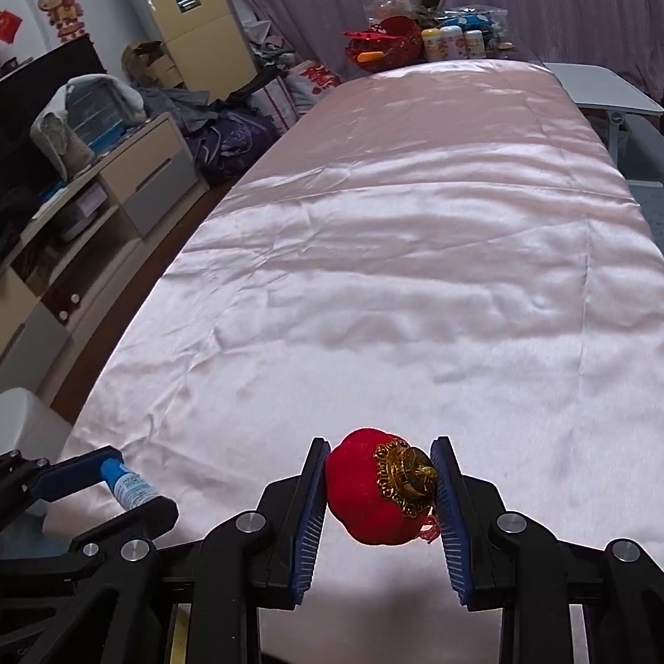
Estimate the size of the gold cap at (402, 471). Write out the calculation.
Real span ≈ 2.2 cm
Endpoints: (386, 443), (425, 511)
Span in the image = √((425 − 386)² + (511 − 443)²) = 78 px
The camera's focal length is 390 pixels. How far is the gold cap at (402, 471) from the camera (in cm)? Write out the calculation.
Depth = focal length × real span ÷ span in the image = 390 × 2.2 ÷ 78 = 11.0 cm
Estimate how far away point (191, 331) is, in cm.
33.8
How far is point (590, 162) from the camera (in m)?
0.345
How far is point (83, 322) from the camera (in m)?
1.144
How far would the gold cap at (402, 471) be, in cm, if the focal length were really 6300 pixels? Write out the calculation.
Depth = focal length × real span ÷ span in the image = 6300 × 2.2 ÷ 78 = 177.7 cm
